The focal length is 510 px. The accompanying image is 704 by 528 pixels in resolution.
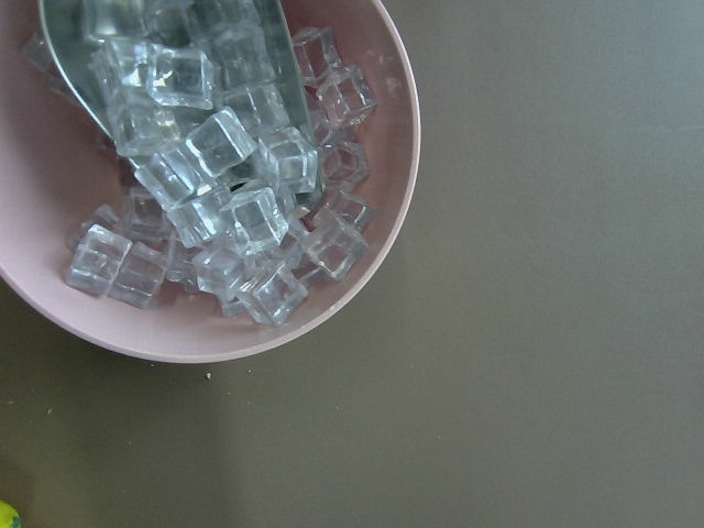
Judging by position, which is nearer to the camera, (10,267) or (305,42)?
(10,267)

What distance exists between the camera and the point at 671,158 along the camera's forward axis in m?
0.342

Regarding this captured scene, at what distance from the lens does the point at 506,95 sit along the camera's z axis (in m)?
0.329

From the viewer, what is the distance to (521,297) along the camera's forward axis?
0.339m

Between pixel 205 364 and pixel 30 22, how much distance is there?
205 mm

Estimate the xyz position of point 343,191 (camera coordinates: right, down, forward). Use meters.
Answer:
(-0.005, -0.037, 0.270)

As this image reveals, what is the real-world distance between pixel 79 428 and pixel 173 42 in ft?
0.789

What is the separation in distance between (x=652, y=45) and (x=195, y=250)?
32.0 cm

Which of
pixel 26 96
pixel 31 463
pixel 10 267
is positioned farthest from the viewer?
pixel 31 463

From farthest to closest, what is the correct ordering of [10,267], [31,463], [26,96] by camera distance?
[31,463] → [26,96] → [10,267]

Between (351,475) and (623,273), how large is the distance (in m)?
0.228

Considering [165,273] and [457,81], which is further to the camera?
[457,81]

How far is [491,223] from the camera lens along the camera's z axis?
0.334 m

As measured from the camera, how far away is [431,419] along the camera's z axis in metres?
0.339

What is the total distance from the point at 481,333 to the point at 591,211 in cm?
11.0

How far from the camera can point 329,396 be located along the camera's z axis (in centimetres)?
33.2

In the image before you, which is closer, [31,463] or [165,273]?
[165,273]

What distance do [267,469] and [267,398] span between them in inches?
1.84

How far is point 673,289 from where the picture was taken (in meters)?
0.348

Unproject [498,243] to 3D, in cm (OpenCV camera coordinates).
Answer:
(9.6, -1.2, 33.5)

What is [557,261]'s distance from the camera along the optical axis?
0.340m

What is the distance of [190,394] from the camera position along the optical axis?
0.324m

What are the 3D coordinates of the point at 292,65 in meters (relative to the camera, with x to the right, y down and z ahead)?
(-0.028, -0.090, 0.232)
